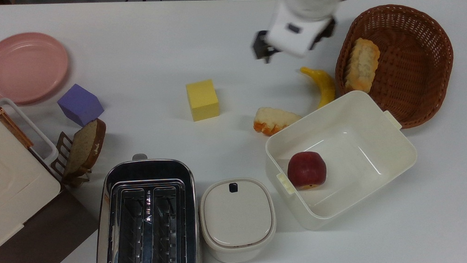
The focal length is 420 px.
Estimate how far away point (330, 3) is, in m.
0.575
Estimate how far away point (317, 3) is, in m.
0.567
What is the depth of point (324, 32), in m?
0.770
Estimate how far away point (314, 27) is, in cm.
60.6
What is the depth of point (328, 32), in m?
0.758
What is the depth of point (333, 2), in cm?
58.1
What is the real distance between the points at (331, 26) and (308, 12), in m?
0.161
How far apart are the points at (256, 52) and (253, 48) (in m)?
0.009
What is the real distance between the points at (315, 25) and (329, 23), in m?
0.133
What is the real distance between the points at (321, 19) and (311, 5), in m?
0.041
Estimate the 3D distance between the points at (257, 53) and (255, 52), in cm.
1.3
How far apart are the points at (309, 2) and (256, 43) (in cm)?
18.3
